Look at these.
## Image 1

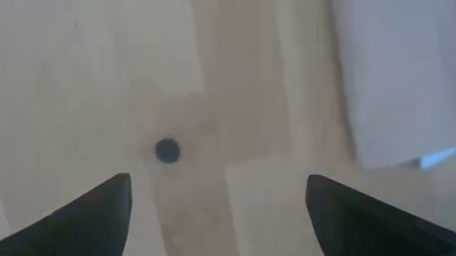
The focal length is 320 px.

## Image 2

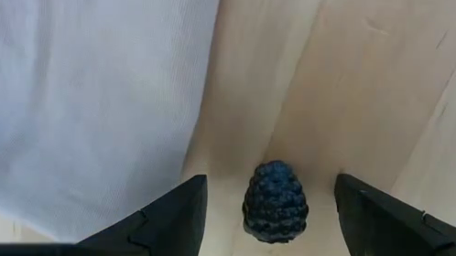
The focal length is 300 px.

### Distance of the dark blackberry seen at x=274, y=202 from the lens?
9.5cm

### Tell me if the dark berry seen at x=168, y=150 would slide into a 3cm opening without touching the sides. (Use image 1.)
yes

